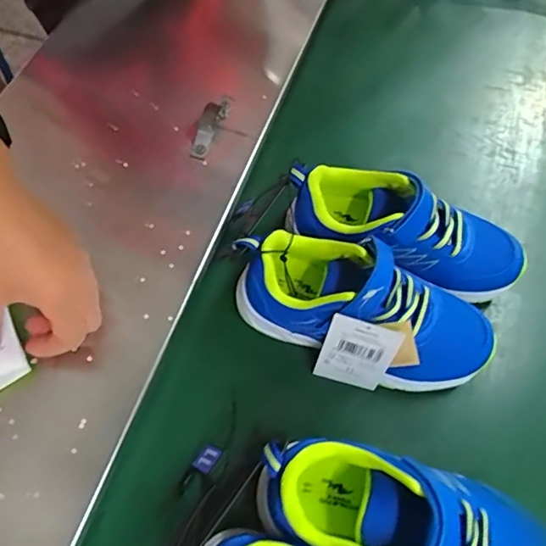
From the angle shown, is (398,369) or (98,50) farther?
(98,50)

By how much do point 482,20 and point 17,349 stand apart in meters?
0.60

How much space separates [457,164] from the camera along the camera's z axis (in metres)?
0.50

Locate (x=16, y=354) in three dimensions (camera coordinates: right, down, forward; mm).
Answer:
(-173, 55, 341)

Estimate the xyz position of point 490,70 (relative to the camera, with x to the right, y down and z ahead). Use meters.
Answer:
(0.239, -0.222, 0.555)

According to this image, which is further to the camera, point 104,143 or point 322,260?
point 104,143

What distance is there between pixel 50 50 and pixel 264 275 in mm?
490

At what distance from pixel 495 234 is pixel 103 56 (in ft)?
1.84

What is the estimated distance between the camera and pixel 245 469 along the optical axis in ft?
1.02

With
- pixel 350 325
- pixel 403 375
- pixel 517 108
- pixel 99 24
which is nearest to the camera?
pixel 350 325

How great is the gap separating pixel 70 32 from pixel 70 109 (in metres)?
0.10

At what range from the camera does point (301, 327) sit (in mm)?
371

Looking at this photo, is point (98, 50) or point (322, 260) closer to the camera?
point (322, 260)

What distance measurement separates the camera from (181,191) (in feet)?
2.51

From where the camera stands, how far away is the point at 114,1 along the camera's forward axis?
0.65 metres

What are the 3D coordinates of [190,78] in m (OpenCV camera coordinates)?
(-0.124, -0.291, 0.755)

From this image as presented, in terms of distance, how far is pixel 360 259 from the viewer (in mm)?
365

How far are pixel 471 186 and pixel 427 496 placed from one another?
0.31 meters

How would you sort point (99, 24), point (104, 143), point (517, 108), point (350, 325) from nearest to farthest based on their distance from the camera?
point (350, 325) → point (517, 108) → point (99, 24) → point (104, 143)

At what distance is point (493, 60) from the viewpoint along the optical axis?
1.850 feet

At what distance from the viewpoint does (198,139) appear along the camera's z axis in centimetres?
45.1

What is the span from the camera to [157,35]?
70.4cm

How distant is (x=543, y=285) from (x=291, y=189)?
0.31 metres
